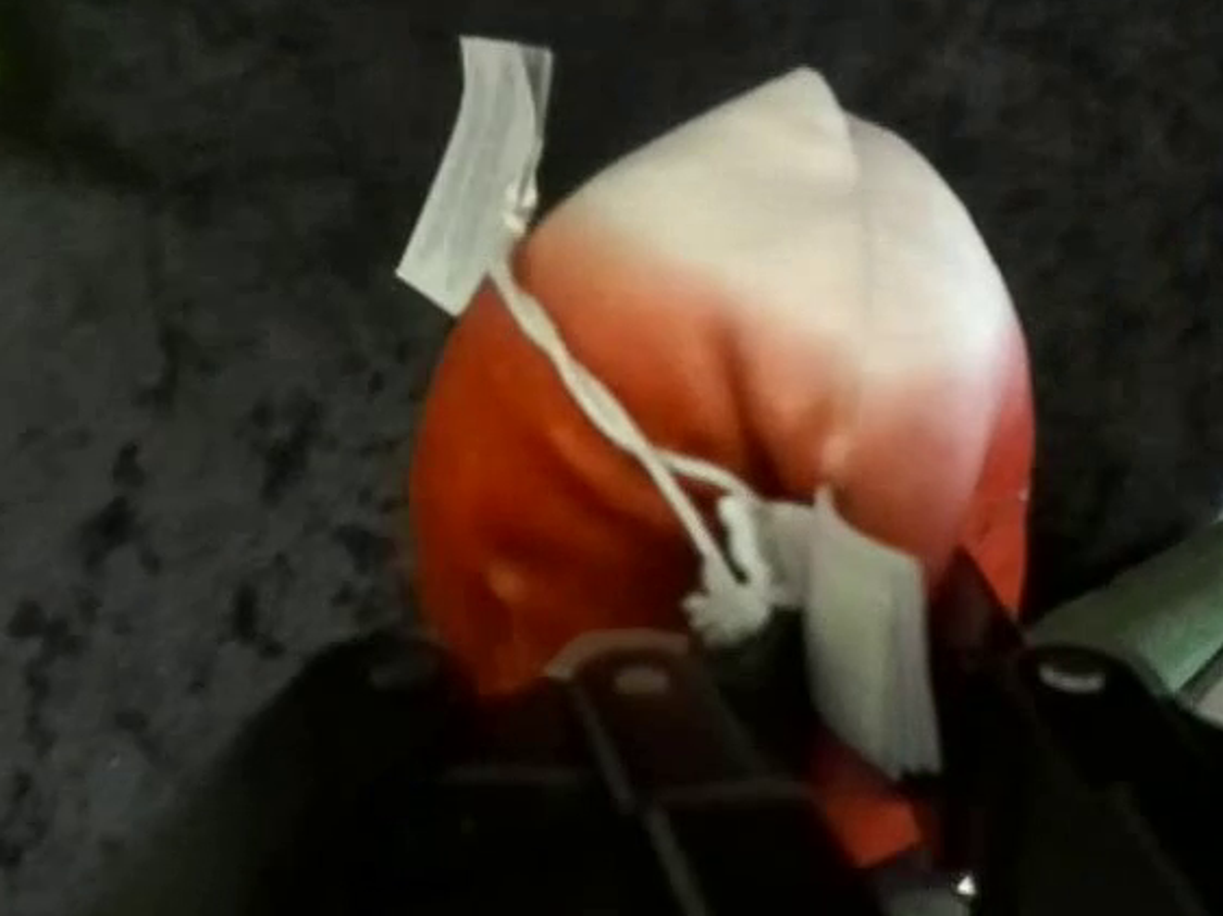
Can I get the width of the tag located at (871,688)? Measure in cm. About 1.0 centimeters
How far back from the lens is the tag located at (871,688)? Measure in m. About 0.138 meters
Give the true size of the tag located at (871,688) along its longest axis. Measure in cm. About 2.1 centimeters
